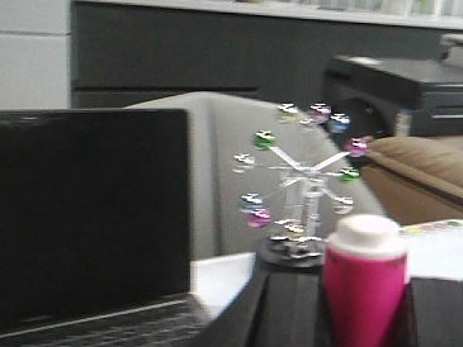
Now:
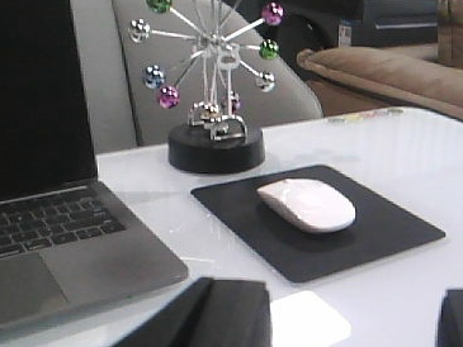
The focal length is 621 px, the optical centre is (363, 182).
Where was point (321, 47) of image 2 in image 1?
[380, 133]
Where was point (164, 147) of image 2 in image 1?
[247, 257]
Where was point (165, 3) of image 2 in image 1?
[267, 142]
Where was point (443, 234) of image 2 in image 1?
out of view
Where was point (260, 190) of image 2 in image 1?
hidden
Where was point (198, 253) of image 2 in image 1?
out of view
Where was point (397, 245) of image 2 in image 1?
out of view
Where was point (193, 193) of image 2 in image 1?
hidden
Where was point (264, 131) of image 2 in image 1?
hidden
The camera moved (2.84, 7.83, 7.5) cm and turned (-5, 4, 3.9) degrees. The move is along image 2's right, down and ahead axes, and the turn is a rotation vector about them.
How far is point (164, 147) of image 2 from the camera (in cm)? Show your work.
In image 1: (247, 257)
Lens distortion: small
Corrected for the turn = (247, 257) rotated by (5, -4, -3.9) degrees = (206, 212)
Disparity in y = 212 − 147 = 65 px
Pixels from centre = 212 − 182 = 30 px
Depth = (focal length × move down − pixels from centre × move ahead) ÷ disparity = (621 × 7.83 − 30 × 7.5) ÷ 65 = (4862.43 − 225) ÷ 65 = 4637.43 ÷ 65 = 71.3 cm
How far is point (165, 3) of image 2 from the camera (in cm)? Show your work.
In image 1: (267, 142)
Lens distortion: small
Corrected for the turn = (267, 142) rotated by (5, -4, -3.9) degrees = (217, 95)
Disparity in y = 95 − 3 = 92 px
Pixels from centre = 95 − 182 = -87 px
Depth = (focal length × move down − pixels from centre × move ahead) ÷ disparity = (621 × 7.83 − (-87) × 7.5) ÷ 92 = (4862.43 − (-652.5)) ÷ 92 = 5514.93 ÷ 92 = 59.9 cm
